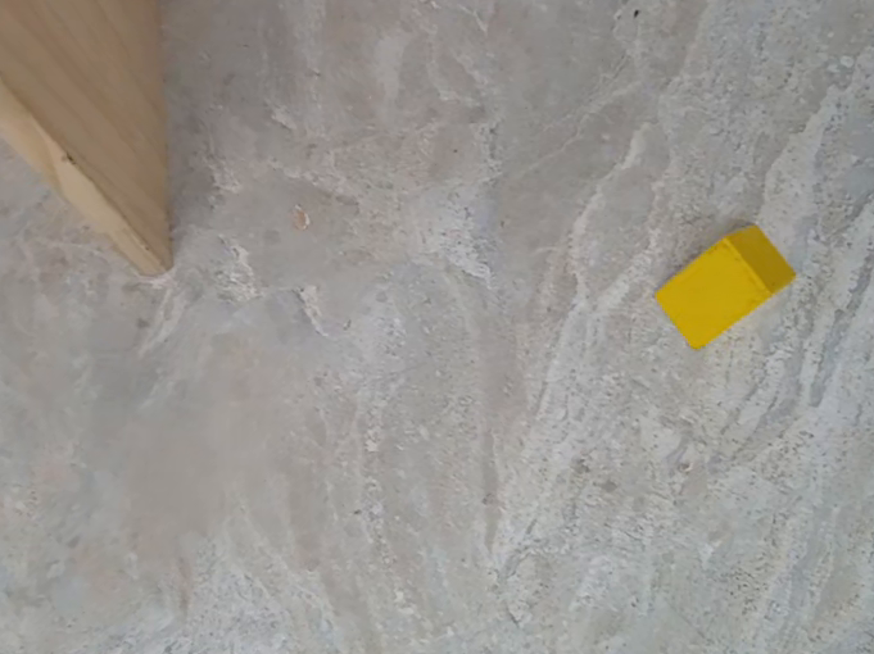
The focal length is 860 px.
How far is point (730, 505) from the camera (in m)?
0.364
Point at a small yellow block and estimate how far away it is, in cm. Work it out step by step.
Pixel: (719, 287)
Endpoints: (674, 321), (774, 247)
Span in pixels = √((774 − 674)² + (321 − 247)²) = 124 px
True span ≈ 5.3 cm
Depth = focal length × true span / span in pixels = 860 × 5.3 / 124 = 36.8 cm
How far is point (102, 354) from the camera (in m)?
0.402
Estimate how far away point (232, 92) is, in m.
0.438
